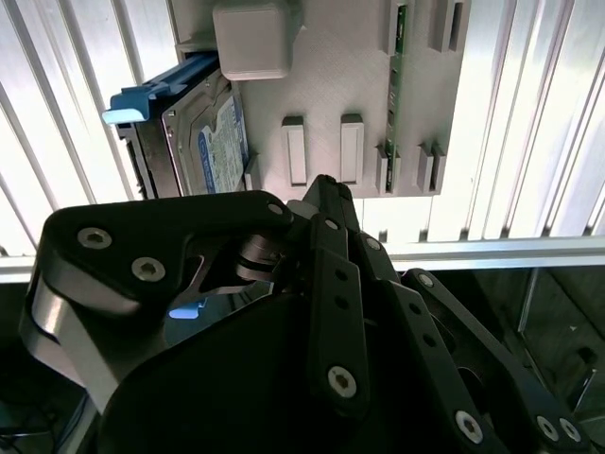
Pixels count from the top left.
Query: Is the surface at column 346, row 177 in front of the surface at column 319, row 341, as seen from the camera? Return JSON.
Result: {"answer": false}
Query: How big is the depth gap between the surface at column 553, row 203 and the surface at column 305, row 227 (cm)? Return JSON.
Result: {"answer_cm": 22.2}
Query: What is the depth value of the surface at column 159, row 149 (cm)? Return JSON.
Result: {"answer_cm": 16.3}
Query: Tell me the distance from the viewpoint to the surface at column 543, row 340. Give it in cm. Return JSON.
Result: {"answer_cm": 145.0}
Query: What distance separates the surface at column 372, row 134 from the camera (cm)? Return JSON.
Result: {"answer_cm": 30.3}
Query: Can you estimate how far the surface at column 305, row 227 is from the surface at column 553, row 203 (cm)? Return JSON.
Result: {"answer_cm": 32.1}
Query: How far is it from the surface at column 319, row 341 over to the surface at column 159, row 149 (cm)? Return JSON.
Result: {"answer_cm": 12.5}
